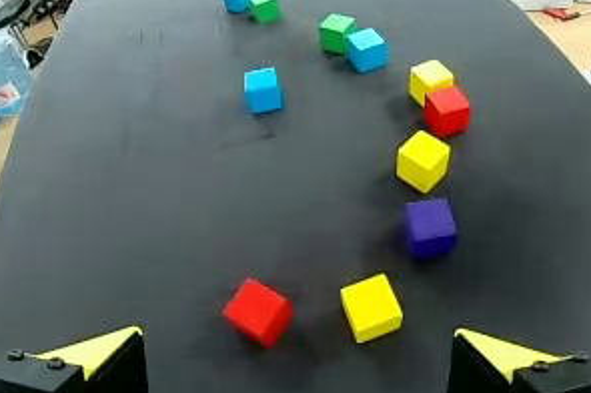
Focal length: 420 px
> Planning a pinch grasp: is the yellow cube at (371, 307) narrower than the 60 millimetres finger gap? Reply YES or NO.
YES
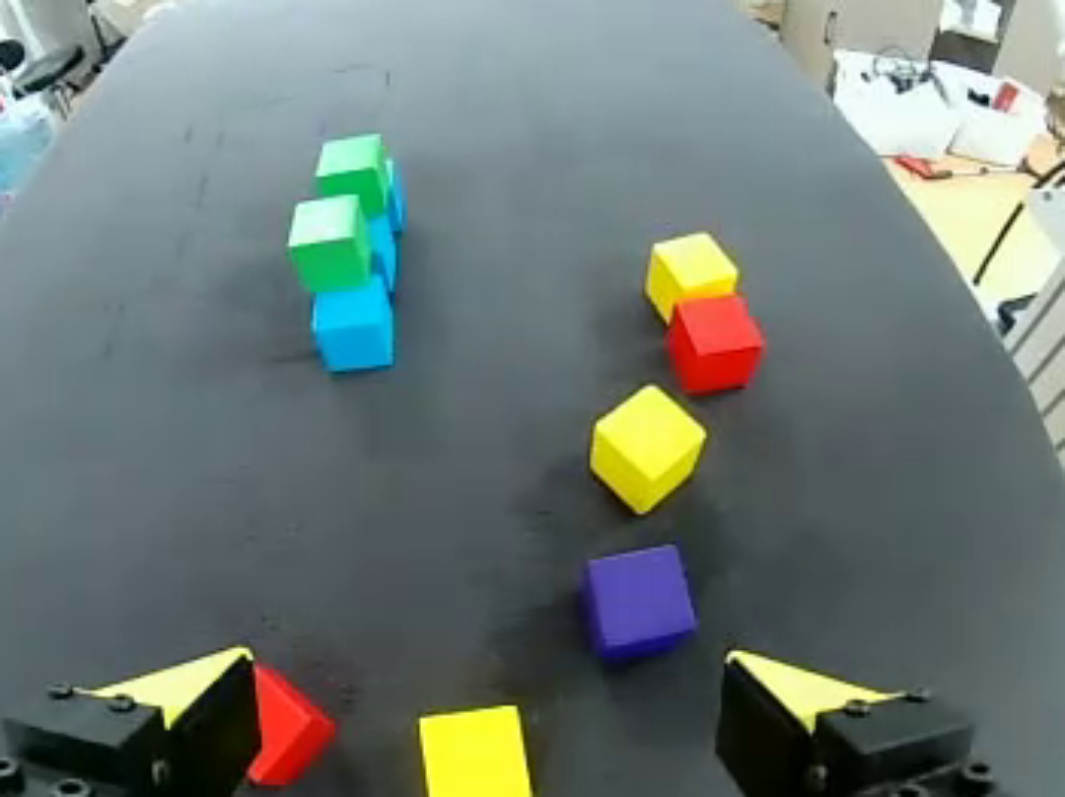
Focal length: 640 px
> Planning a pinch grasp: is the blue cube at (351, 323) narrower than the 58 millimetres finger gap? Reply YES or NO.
YES
